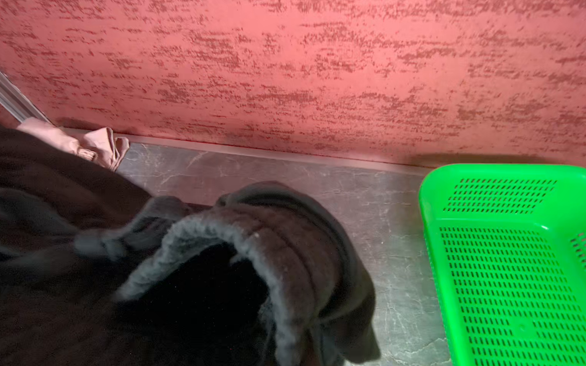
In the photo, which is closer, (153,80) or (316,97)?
(316,97)

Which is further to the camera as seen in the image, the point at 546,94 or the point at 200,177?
the point at 200,177

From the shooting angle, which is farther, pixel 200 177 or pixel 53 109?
pixel 53 109

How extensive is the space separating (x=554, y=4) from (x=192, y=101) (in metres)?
0.533

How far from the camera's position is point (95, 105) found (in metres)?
0.576

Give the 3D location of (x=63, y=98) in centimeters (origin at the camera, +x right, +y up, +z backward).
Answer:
(-52.9, 18.1, -57.9)

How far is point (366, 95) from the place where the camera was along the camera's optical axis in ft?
1.406

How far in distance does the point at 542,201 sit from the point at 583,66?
0.173 metres

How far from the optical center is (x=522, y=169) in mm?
374

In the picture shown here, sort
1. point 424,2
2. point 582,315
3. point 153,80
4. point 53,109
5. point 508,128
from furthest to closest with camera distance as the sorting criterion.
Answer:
point 53,109, point 153,80, point 508,128, point 582,315, point 424,2

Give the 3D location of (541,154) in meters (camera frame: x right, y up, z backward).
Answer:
(0.427, 0.045, -0.461)

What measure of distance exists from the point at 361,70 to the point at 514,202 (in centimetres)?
30.4

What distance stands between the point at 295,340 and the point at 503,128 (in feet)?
1.686

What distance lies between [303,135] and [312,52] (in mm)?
166

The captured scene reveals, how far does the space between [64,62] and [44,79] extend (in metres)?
0.102

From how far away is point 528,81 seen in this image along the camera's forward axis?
0.371 metres

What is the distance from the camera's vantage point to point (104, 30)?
42.4 centimetres

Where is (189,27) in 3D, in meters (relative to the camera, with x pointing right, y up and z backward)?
(-0.158, 0.220, -0.393)

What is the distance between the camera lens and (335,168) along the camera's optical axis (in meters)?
0.519

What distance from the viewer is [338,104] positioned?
1.483ft

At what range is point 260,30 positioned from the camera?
37.8 cm

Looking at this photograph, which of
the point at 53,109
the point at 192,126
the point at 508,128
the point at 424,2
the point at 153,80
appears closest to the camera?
the point at 424,2

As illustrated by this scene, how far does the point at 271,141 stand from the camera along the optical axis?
0.557 meters
